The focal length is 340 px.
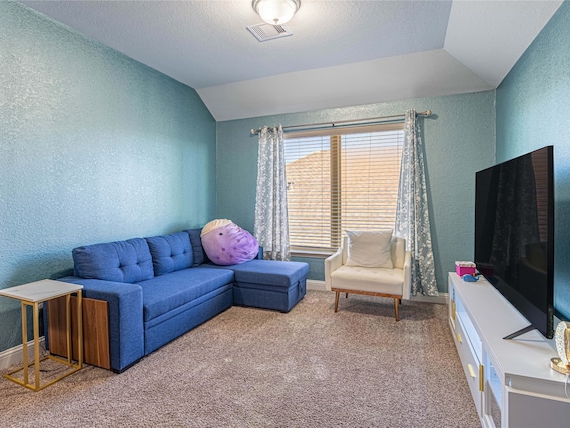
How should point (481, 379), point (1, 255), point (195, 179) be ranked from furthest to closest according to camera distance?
point (195, 179), point (1, 255), point (481, 379)

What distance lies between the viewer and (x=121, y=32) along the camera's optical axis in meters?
2.84

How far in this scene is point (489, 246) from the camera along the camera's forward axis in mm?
2351

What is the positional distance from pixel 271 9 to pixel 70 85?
1.78 m

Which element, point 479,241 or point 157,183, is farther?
point 157,183

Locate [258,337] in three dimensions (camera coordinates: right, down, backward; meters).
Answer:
(-0.23, 1.05, -2.86)

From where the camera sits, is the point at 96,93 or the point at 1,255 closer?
the point at 1,255

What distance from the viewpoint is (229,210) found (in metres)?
4.82

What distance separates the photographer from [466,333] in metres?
2.24

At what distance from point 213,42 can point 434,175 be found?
8.98 feet

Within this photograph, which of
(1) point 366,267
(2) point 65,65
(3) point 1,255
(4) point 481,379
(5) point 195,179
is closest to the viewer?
(4) point 481,379

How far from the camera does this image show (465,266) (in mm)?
2881

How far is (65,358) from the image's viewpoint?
2.39 metres

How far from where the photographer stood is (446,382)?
7.11ft

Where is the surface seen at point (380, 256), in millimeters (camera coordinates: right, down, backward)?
(1025, 455, -3660)

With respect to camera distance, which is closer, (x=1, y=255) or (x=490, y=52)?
(x=1, y=255)

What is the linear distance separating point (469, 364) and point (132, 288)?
2243 mm

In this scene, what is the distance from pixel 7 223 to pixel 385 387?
9.18ft

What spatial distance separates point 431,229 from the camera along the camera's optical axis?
3.89m

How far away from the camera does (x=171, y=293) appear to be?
2713 millimetres

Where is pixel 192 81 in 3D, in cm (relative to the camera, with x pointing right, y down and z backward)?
(-112, -161, -404)

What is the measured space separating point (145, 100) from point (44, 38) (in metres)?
1.07

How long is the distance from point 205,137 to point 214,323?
2574mm
